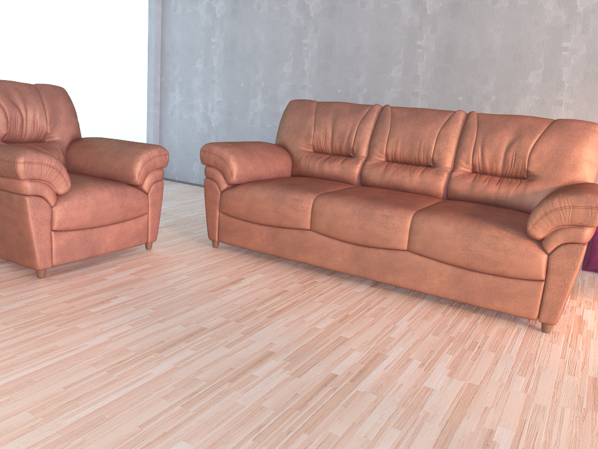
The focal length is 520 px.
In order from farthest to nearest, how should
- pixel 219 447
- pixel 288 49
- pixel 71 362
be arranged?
1. pixel 288 49
2. pixel 71 362
3. pixel 219 447

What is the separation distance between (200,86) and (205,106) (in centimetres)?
21

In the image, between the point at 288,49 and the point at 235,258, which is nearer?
the point at 235,258

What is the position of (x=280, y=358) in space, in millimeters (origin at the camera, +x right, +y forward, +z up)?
(-70, 1912, -495)

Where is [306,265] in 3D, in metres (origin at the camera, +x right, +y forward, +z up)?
(0.05, 3.05, -0.24)

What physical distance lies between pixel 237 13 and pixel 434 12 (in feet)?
6.26

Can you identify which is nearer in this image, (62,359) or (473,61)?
(62,359)

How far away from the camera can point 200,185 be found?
5.49 meters

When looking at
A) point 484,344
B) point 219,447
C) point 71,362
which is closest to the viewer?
point 219,447

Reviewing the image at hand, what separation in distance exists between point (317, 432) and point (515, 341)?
3.76ft

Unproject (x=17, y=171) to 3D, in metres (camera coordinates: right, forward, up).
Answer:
(-1.24, 2.29, 0.24)

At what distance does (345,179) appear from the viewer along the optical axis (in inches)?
132

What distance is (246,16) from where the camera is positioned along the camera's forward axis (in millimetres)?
4891

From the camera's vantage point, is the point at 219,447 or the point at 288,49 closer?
the point at 219,447

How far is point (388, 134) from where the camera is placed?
3.30 metres

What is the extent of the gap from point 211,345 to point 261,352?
0.64ft

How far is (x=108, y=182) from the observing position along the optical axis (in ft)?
9.23

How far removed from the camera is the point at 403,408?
1650 millimetres

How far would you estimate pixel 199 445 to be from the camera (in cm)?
140

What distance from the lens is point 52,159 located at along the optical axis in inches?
95.2

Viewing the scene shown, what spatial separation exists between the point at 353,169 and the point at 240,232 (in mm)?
833

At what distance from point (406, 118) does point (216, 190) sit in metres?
1.27

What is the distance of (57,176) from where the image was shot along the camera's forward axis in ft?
8.03
